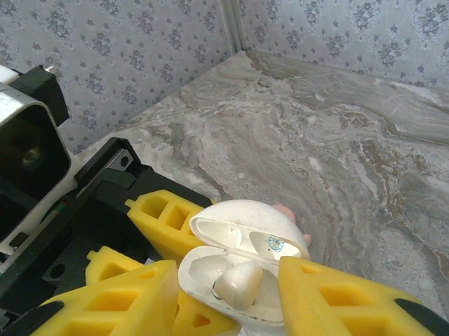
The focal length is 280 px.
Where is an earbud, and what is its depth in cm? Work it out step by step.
Pixel: (237, 285)
Edge pixels: (227, 303), (252, 260)
Span in pixels = √((252 - 227)² + (303 - 260)²) = 50 px
Physical span ≈ 1.7 cm
Depth = focal length · physical span / span in pixels = 280 · 1.7 / 50 = 9.5 cm
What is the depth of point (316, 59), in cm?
65.0
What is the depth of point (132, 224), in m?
0.129
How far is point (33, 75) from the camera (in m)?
0.096
